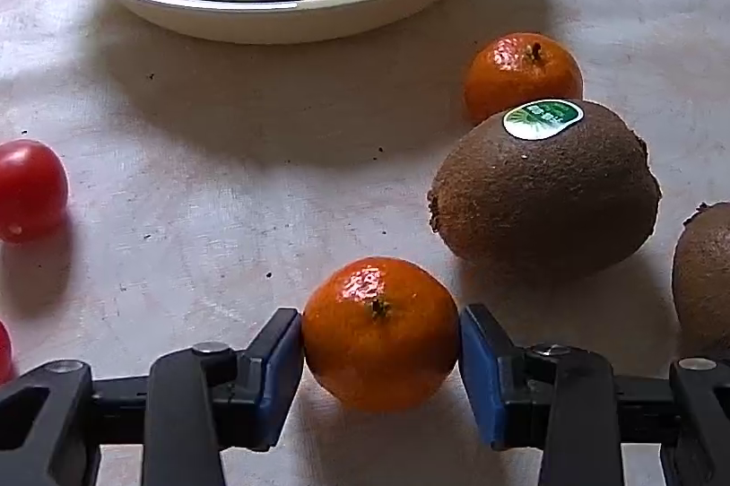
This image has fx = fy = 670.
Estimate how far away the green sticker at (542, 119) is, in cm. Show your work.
Actual size ≈ 2.2 cm
Opposite edges: (503, 125), (583, 113)
Size in pixels = √((583 - 503)² + (125 - 113)²) = 81 px
Depth = focal length · actual size / size in pixels = 670 · 2.2 / 81 = 18.2 cm
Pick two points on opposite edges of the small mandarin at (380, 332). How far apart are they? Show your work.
Actual size ≈ 3.5 cm
Opposite edges: (380, 256), (380, 412)
Size in pixels = 412 - 256 = 156 px
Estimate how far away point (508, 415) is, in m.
0.100
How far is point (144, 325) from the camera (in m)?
0.176
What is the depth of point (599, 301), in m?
0.185
